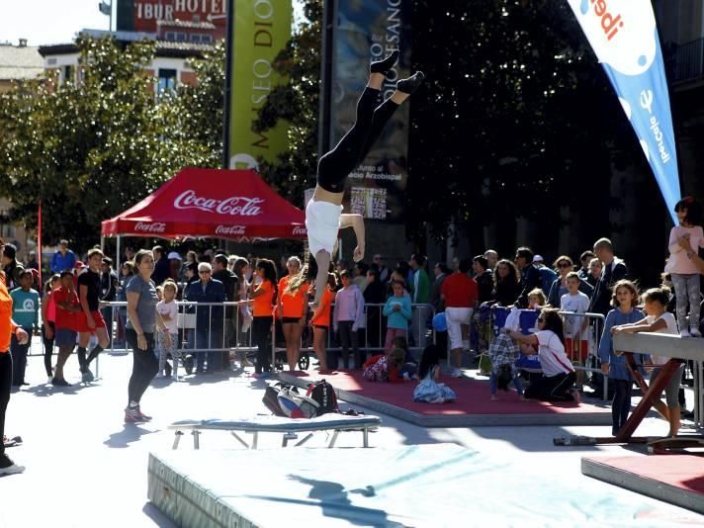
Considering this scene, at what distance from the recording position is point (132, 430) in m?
12.7

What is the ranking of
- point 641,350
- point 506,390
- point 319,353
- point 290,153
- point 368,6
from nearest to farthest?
point 641,350
point 506,390
point 319,353
point 368,6
point 290,153

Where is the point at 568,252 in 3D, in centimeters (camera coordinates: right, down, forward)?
(725, -38, 3728)

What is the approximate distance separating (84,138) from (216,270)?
29318 millimetres

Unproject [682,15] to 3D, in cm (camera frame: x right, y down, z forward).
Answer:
(938, -706, 3153)

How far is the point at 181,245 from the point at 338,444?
41422 millimetres

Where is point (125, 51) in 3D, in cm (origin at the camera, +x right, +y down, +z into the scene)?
(-1028, -960, 5024)

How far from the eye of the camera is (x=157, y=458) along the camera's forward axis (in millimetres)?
8807

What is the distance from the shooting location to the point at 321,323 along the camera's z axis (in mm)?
18764

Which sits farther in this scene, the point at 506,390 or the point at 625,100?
the point at 506,390

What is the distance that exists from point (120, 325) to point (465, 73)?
11712 mm

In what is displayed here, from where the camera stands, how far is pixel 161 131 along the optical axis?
49.1m

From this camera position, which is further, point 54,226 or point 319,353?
point 54,226

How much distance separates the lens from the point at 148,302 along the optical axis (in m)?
13.1

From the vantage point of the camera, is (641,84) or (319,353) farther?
(319,353)

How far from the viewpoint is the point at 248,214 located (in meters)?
22.7

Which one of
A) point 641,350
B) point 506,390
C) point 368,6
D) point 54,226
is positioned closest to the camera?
point 641,350

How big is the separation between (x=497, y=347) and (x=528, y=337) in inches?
21.5

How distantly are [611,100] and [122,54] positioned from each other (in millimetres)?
27192

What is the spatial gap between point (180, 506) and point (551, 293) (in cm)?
1008

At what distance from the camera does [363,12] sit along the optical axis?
2233 centimetres

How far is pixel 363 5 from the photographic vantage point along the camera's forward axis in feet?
73.3

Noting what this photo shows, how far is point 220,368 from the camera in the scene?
64.9ft
